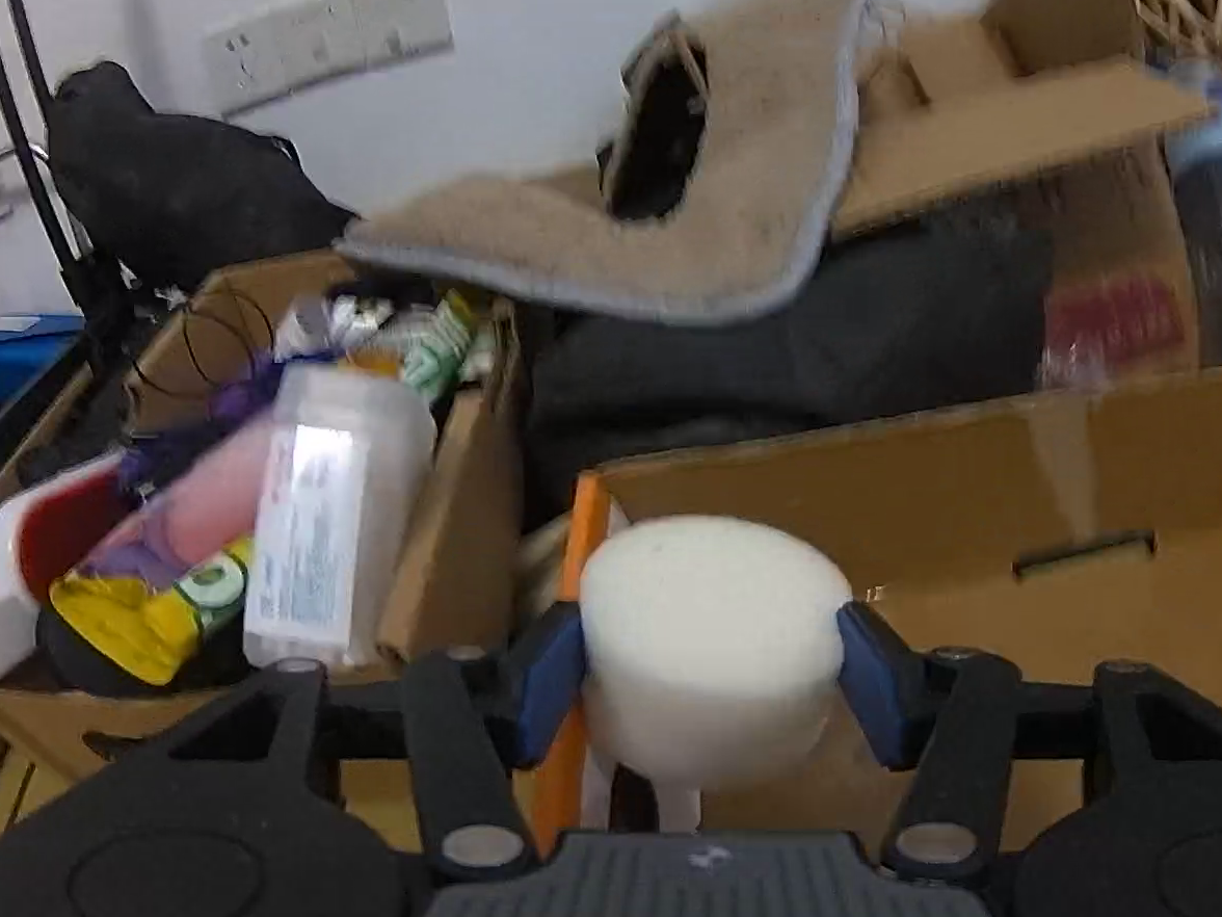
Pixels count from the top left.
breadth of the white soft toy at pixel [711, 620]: 0.046m
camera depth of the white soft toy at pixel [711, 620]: 0.136m
